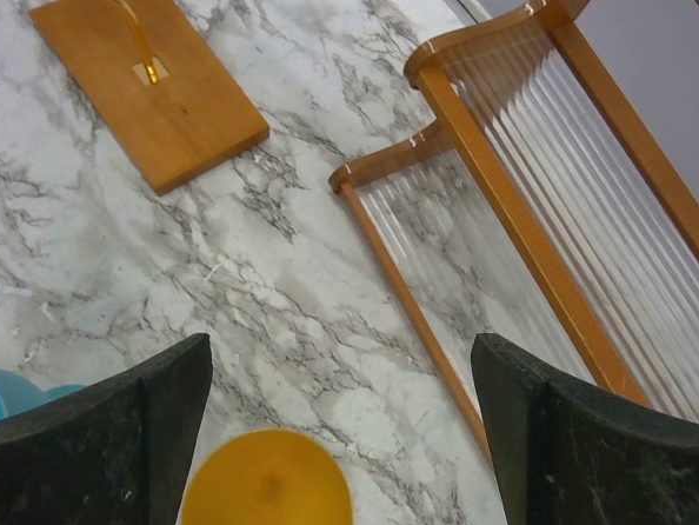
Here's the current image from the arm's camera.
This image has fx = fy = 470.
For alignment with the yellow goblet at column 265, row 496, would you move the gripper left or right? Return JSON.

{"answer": "left"}

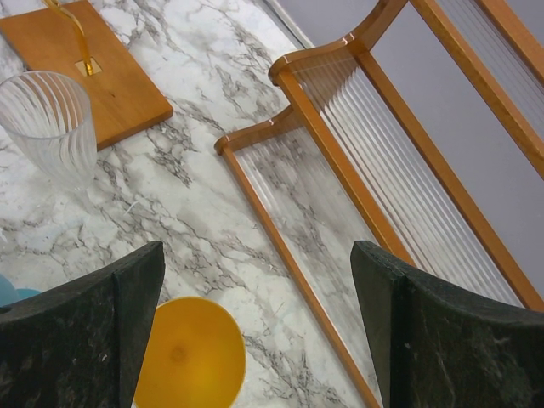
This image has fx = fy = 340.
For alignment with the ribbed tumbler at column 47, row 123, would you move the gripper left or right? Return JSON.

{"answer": "left"}

